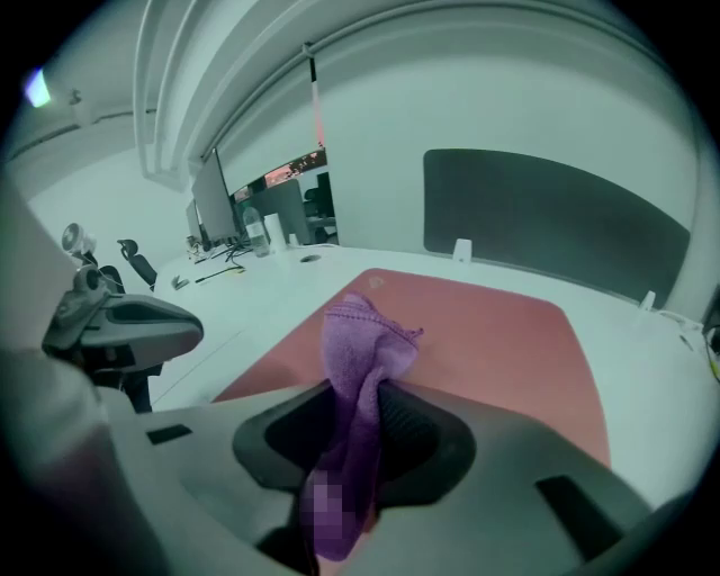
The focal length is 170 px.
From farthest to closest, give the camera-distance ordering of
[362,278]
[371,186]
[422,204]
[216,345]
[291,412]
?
[371,186] > [422,204] > [362,278] > [216,345] > [291,412]

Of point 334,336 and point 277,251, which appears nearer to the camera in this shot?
point 334,336

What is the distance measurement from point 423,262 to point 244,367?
40.1cm

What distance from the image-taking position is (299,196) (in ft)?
1.67

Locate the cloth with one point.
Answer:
[357, 360]

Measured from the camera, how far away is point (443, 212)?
1.117 feet

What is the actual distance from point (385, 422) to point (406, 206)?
2.279 ft

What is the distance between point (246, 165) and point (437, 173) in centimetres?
131.6

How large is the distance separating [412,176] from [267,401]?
0.72 metres

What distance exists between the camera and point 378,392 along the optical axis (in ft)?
0.30

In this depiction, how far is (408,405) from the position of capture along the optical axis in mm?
68

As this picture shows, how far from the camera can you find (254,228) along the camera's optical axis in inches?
21.78

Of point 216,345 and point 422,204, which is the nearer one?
point 216,345

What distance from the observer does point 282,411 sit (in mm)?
59

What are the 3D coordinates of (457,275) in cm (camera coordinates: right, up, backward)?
(20.1, 3.9, -32.6)

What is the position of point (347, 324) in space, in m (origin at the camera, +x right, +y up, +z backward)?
(-0.009, -0.020, -0.108)

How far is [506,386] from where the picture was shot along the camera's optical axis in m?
0.13

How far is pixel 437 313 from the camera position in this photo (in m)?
0.23
